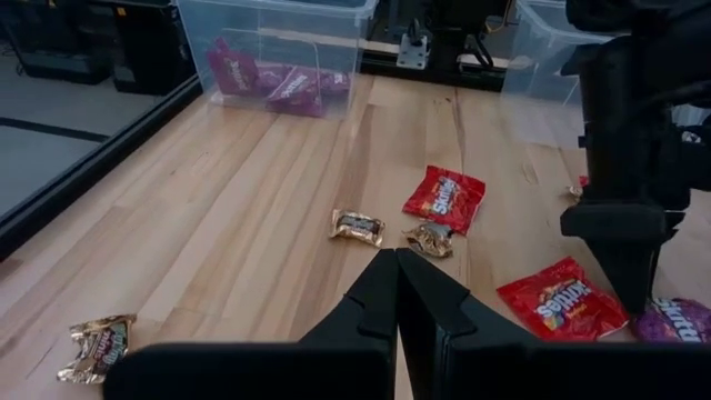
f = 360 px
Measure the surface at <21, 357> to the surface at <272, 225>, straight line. Roughly 7.8 inches.
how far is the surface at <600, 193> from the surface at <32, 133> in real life Roughly 100.4 inches.
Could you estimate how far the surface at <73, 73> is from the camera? Roughly 93.4 inches.
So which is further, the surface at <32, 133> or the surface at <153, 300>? The surface at <32, 133>.
